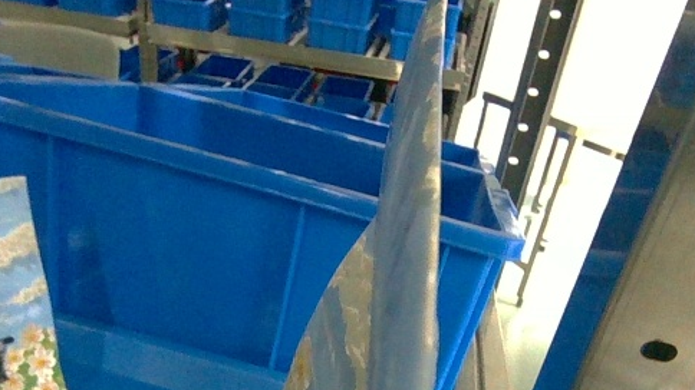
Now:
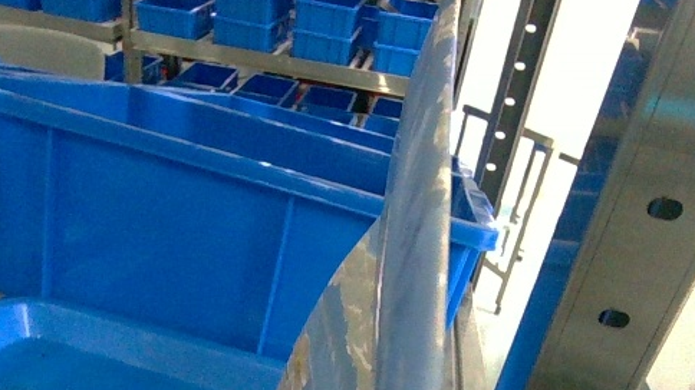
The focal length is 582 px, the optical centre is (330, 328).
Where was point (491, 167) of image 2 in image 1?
[514, 160]
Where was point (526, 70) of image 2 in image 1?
[550, 59]
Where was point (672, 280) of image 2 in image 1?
out of view
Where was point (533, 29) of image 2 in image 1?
[558, 15]
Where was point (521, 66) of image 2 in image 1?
[545, 55]
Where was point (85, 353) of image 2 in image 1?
[92, 368]
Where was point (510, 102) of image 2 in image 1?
[533, 92]
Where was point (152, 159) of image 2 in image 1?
[157, 168]
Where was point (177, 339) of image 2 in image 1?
[186, 353]
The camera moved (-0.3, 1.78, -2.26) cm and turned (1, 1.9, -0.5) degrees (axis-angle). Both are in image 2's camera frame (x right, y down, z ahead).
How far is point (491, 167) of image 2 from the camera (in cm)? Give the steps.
In image 1: (514, 160)
Lens distortion: small
Without the rotation = (514, 160) rotated by (-1, -1.9, 0.5) degrees = (494, 174)
Shift in y = 174 - 167 = 7 px, too small to triangulate
Depth by eye ≈ 86.3 cm
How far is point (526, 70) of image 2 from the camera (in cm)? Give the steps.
In image 1: (550, 59)
Lens distortion: small
Without the rotation = (550, 59) rotated by (-1, -1.9, 0.5) degrees = (529, 76)
Shift in y = 76 - 70 = 6 px, too small to triangulate
Depth by eye ≈ 80.1 cm
